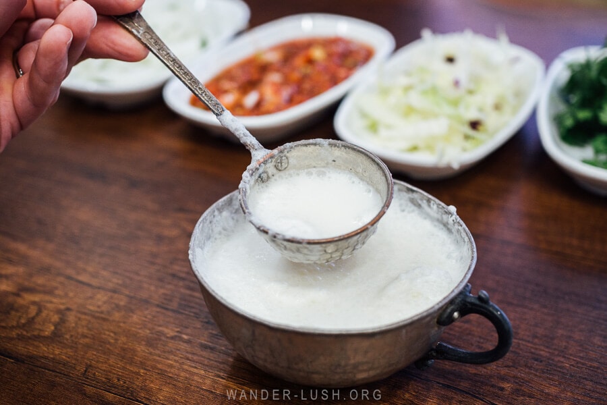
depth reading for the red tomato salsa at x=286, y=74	64.2cm
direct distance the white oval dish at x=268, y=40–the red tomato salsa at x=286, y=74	5.7cm
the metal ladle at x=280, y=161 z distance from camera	40.4cm
